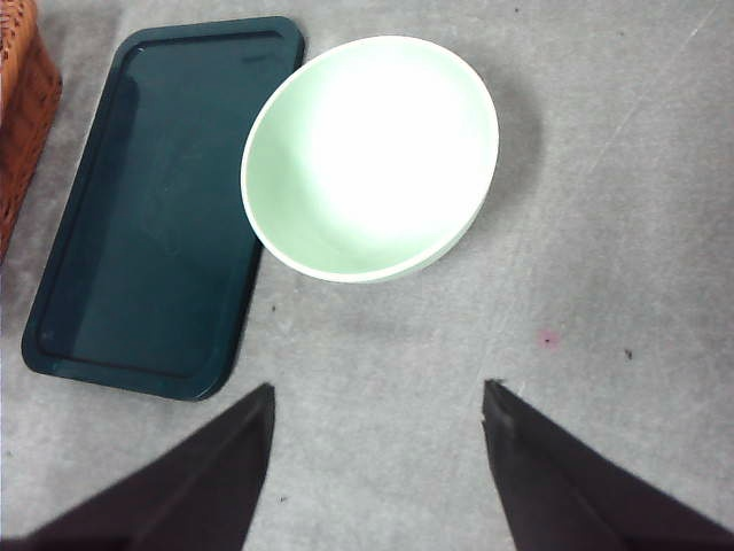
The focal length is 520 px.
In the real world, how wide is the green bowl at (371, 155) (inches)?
~5.3 inches
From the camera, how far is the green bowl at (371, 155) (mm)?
~328 millimetres
